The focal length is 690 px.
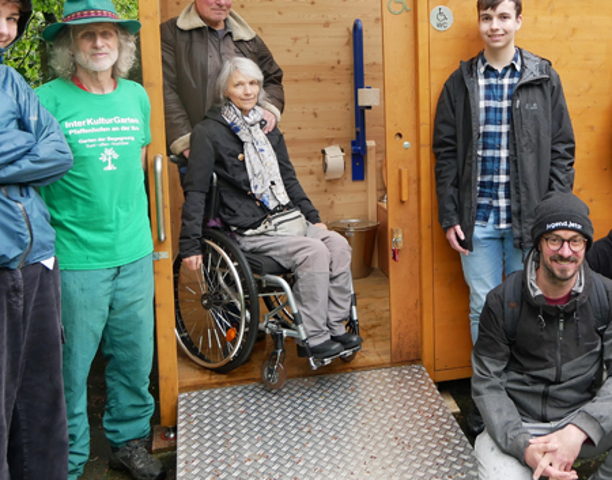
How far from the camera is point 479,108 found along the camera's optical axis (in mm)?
3153

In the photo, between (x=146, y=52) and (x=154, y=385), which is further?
(x=154, y=385)

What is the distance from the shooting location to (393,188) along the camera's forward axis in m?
3.47

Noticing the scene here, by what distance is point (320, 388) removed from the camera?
11.3 ft

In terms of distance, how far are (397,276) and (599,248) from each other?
1023 mm

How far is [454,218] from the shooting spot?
3.23m

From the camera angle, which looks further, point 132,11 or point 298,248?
point 132,11

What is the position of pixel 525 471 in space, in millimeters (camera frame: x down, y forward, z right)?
(792, 2384, 757)

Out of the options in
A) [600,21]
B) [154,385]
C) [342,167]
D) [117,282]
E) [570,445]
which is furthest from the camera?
[342,167]

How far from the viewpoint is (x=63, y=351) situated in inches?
111

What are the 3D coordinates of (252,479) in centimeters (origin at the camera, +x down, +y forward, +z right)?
(92, 278, -20)

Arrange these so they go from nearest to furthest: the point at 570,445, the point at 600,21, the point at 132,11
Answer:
the point at 570,445, the point at 600,21, the point at 132,11

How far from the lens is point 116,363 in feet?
10.0

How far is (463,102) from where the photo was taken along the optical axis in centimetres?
320

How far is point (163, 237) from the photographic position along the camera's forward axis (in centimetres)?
324

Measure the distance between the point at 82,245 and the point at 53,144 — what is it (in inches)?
21.3

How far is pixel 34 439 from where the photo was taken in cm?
245

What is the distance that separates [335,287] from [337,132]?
2.30 meters

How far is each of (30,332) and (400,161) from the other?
1874 mm

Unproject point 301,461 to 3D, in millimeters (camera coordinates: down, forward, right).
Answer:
(888, 2883, -12)

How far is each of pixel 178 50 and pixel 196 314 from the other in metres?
1.70

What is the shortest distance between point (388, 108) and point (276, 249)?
0.89 meters

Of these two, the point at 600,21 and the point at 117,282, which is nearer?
the point at 117,282
